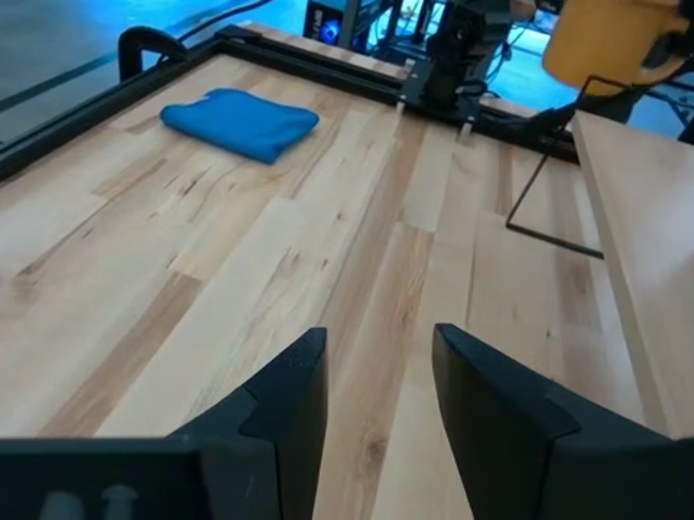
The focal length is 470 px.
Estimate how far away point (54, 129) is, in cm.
48.3
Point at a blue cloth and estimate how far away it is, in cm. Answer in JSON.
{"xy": [239, 122], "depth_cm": 57.6}
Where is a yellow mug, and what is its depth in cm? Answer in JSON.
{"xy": [609, 31], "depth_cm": 48.3}
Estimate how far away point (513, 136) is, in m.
0.728
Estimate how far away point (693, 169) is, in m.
0.400
